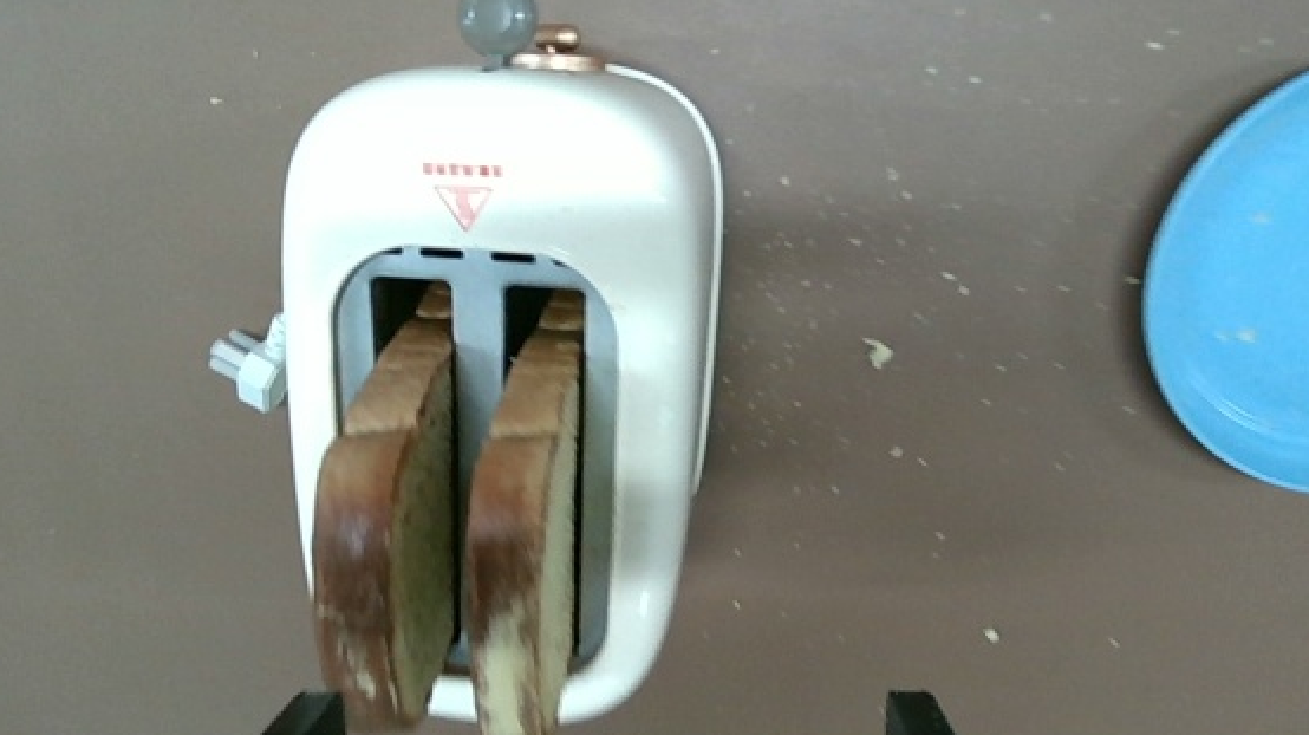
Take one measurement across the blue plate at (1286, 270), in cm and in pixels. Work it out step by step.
True span ≈ 18.0 cm
Edge pixels: (1284, 86), (1284, 485)
Span in the image = 485 − 86 = 399 px
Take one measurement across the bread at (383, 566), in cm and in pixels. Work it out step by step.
True span ≈ 10.4 cm
Edge pixels: (383, 350), (383, 726)
Span in the image = 726 − 350 = 376 px
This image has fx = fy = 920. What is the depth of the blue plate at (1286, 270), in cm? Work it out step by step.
Distance = focal length × true span / span in the image = 920 × 18.0 / 399 = 41.5 cm
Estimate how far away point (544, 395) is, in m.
0.255
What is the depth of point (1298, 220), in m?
0.397
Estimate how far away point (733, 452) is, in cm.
45.6
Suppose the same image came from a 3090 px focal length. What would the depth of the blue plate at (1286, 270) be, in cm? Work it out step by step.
Distance = focal length × true span / span in the image = 3090 × 18.0 / 399 = 139.4 cm
